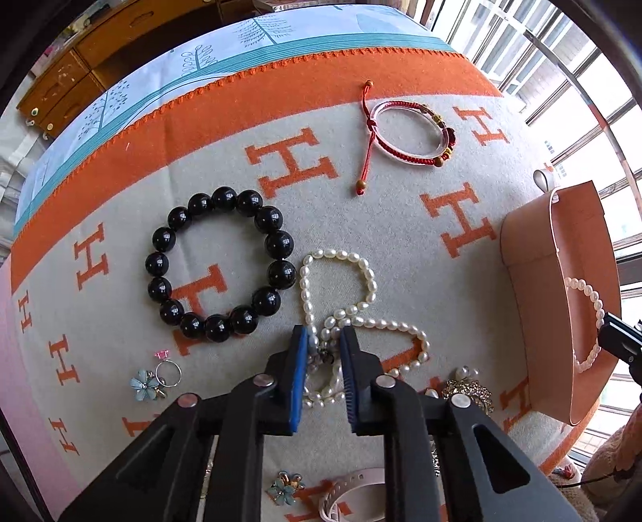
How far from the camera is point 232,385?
12.3cm

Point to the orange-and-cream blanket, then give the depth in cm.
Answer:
(361, 225), 13.8 cm

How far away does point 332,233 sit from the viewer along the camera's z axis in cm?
13.6

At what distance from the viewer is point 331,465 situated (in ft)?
0.385

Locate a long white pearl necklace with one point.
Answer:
(341, 289)

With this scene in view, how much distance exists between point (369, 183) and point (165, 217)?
0.132 metres

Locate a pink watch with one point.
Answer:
[349, 496]

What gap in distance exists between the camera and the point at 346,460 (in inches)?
4.65

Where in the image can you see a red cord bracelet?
(409, 135)

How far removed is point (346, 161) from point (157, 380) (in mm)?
181

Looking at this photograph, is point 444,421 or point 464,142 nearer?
point 444,421

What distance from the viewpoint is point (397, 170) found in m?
0.143

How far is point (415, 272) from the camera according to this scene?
0.135 m

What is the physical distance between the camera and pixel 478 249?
0.138 m

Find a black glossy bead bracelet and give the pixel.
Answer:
[219,265]

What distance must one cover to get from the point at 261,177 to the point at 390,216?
0.081 m

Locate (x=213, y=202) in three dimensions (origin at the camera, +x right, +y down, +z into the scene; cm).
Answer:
(-6.0, -4.0, 12.8)

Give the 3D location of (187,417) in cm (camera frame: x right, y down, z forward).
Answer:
(-4.3, 4.8, 6.2)

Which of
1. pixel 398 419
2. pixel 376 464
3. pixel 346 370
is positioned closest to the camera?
pixel 398 419

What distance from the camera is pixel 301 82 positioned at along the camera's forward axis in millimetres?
154

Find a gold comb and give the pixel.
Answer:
(468, 392)

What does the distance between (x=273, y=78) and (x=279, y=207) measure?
0.407ft

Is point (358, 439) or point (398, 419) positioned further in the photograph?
point (358, 439)
